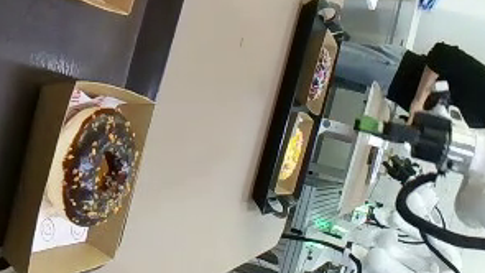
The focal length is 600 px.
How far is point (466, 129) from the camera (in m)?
1.05
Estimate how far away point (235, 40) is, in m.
0.72
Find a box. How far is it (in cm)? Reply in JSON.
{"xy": [78, 259], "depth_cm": 46.8}
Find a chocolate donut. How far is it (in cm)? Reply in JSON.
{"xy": [96, 178], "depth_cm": 44.0}
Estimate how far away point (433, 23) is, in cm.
458.3
